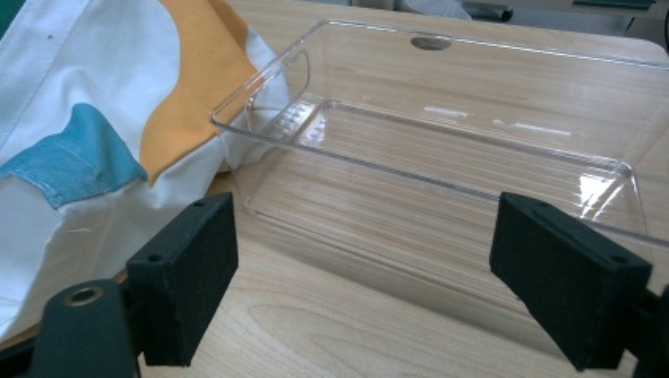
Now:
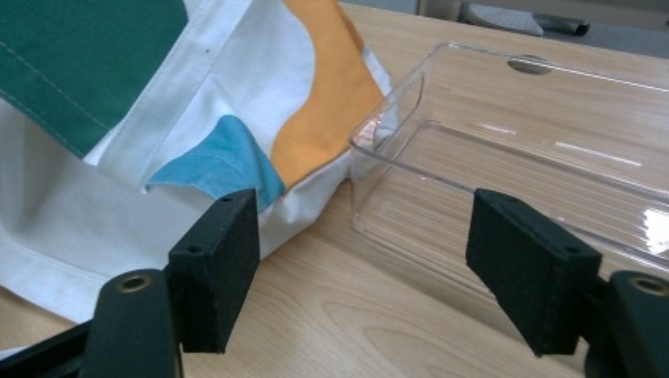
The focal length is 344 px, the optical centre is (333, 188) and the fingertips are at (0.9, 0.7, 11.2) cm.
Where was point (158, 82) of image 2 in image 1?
out of view
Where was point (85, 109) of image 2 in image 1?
out of view
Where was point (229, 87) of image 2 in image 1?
[97, 78]
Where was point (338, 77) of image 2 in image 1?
[205, 58]
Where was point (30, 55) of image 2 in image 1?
out of view
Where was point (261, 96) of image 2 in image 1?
[130, 84]
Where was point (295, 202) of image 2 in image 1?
[165, 187]
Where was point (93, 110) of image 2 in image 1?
out of view
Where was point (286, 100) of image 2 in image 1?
[156, 85]
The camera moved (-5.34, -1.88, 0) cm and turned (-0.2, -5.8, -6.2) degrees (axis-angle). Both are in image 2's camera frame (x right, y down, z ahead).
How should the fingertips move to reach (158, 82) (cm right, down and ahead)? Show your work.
Match in image 1: out of view, so can't triangulate
Depth ~ 20.2 cm
Right of the camera = (x - centre x) * depth / focal length = (158 - 333) * 20.2 / 344 = -10.3 cm
Down from the camera = (y - centre y) * depth / focal length = (82 - 188) * 20.2 / 344 = -6.2 cm
From the fingertips = (right, down, depth) - fingertips = (-10.3, -6.2, 20.2) - (0.9, 0.7, 11.2) = (-11.2, -6.9, 9.0) cm
Is that point where the fingertips would close? no
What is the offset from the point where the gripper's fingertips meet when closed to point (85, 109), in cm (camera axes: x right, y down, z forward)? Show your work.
Match in image 1: out of view, so can't triangulate
Depth ~ 19.6 cm
Right of the camera ~ -14.3 cm
Down from the camera ~ -4.6 cm
From the fingertips = (right, down, depth) - fingertips = (-14.3, -4.6, 19.6) - (0.9, 0.7, 11.2) = (-15.2, -5.3, 8.4) cm
Is that point where the fingertips would close? no
